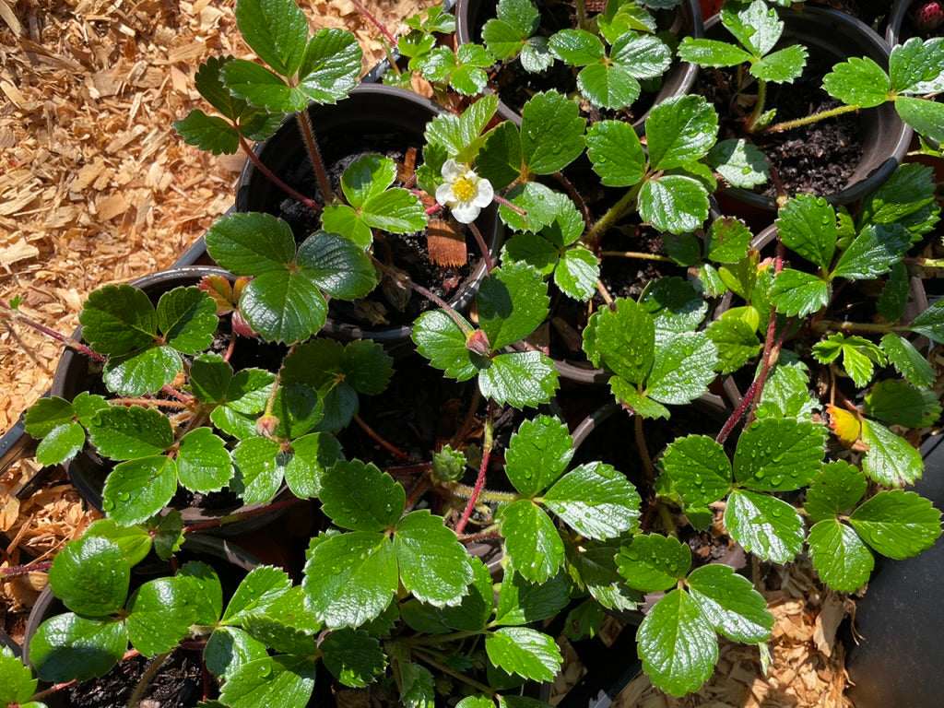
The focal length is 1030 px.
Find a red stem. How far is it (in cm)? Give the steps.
Pixel: (276, 179)
Opposite edges: (239, 143), (320, 210)
Apparent span = √((320 − 239)² + (210 − 143)²) = 105 px
Real span ≈ 5.4 cm
Distance from the camera = focal length × real span / apparent span = 1030 × 5.4 / 105 = 53.0 cm
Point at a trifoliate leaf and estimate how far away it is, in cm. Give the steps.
Pixel: (677, 643)
Opposite edges: (673, 590), (681, 695)
Apparent span = √((681 − 673)² + (695 − 590)²) = 105 px
Real span ≈ 4.9 cm
Distance from the camera = focal length × real span / apparent span = 1030 × 4.9 / 105 = 48.1 cm
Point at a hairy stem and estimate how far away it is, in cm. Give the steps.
Pixel: (480, 469)
Opposite edges: (460, 535), (494, 403)
Apparent span = √((494 − 460)² + (535 − 403)²) = 136 px
Real span ≈ 6.8 cm
Distance from the camera = focal length × real span / apparent span = 1030 × 6.8 / 136 = 51.5 cm
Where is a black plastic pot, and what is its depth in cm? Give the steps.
Pixel: (348, 139)
Opposite edges: (312, 105), (461, 311)
Apparent span = √((461 − 312)² + (311 − 105)²) = 254 px
Real span ≈ 14.2 cm
Distance from the camera = focal length × real span / apparent span = 1030 × 14.2 / 254 = 57.6 cm
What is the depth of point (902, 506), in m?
0.51
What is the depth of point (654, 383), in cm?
52.2
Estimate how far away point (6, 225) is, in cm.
63.3
